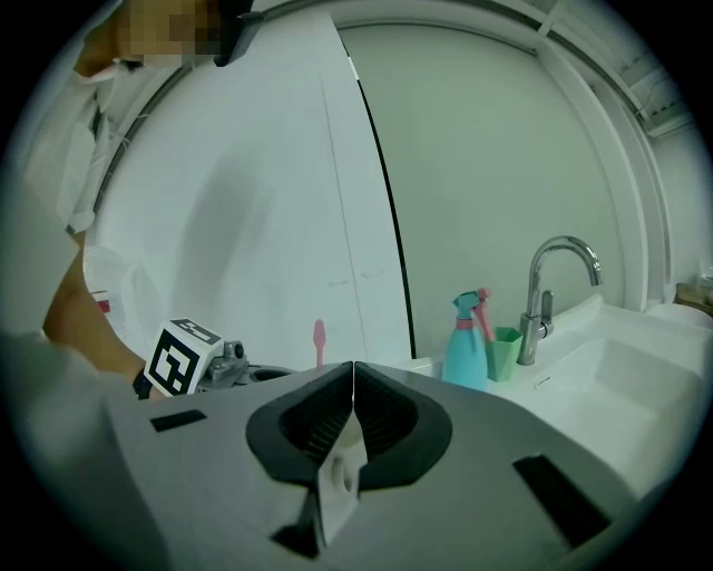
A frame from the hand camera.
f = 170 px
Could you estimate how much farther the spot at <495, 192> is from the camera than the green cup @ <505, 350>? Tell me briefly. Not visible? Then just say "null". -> Relative to the green cup @ <505, 350>, the spot at <495, 192> is further back by 0.199 metres.
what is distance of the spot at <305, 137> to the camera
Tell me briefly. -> From the lens, the spot at <305, 137> is about 0.317 metres away.
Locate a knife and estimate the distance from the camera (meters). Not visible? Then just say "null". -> null
